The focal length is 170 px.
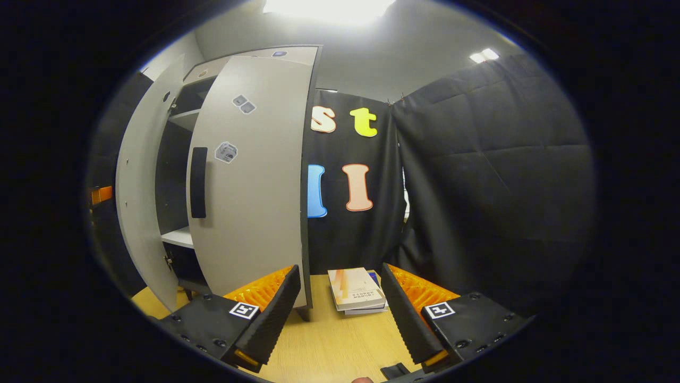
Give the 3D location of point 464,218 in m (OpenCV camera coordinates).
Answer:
(0.533, 0.112, 0.583)

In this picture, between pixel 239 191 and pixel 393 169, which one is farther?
pixel 393 169

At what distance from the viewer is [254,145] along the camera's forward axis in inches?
11.69

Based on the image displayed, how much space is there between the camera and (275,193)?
328 millimetres

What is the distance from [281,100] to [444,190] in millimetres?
763

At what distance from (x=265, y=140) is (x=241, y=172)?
0.288 ft

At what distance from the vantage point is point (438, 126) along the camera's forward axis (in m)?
0.694

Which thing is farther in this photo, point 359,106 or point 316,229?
point 359,106

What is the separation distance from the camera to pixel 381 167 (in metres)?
0.982

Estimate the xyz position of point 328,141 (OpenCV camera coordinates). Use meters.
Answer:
(-0.066, -0.335, 0.876)

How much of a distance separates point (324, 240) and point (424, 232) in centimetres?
52.5

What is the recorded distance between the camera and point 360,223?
35.02 inches

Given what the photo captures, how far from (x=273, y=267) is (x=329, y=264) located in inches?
21.74

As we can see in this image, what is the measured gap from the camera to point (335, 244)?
0.839 metres

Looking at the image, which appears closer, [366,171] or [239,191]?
[239,191]

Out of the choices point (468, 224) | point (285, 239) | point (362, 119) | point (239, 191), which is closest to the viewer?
point (239, 191)

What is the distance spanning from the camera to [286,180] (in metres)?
0.337

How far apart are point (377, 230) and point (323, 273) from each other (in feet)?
1.336

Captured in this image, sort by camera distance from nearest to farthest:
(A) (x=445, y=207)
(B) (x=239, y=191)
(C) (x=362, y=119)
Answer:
(B) (x=239, y=191) < (A) (x=445, y=207) < (C) (x=362, y=119)

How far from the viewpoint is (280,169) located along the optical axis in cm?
32.9

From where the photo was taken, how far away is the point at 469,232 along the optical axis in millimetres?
549

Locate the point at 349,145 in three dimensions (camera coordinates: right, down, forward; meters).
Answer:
(0.051, -0.321, 0.918)

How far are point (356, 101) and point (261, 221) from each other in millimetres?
1079
